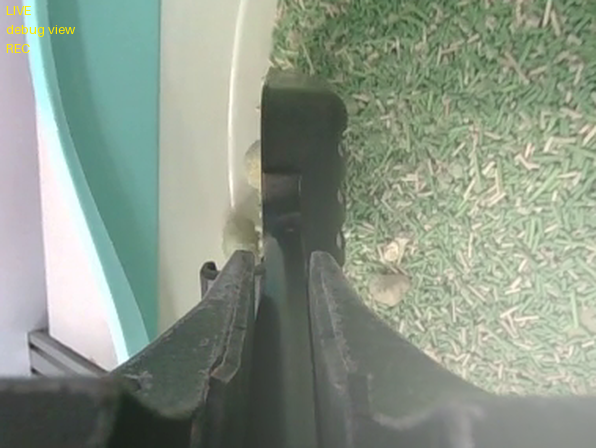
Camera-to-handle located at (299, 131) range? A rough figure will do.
Estimated at 19 cm.
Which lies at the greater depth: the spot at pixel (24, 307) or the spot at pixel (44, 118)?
The spot at pixel (24, 307), I'd say.
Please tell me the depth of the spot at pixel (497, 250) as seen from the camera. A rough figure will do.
Somewhere near 25 cm.
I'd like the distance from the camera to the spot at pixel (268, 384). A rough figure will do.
About 11 cm.
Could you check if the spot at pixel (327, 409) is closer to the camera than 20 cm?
yes
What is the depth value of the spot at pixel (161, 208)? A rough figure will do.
Estimated at 30 cm.
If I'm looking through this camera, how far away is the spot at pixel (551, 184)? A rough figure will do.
Roughly 22 cm.
